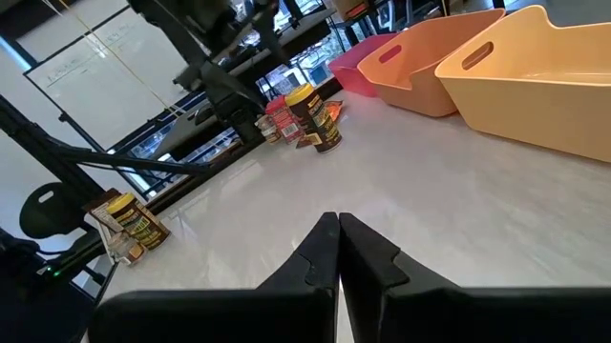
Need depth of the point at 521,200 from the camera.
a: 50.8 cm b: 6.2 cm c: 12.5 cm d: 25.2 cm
d: 25.2 cm
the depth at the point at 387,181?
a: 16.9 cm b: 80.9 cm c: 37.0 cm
c: 37.0 cm
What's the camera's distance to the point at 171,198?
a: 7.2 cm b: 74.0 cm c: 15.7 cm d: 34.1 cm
b: 74.0 cm
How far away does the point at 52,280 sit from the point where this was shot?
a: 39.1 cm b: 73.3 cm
b: 73.3 cm
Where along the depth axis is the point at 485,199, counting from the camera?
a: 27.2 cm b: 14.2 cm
a: 27.2 cm
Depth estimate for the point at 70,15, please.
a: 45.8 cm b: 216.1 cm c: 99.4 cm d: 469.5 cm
b: 216.1 cm
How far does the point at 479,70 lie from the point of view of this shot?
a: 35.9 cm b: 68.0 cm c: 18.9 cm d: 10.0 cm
a: 35.9 cm
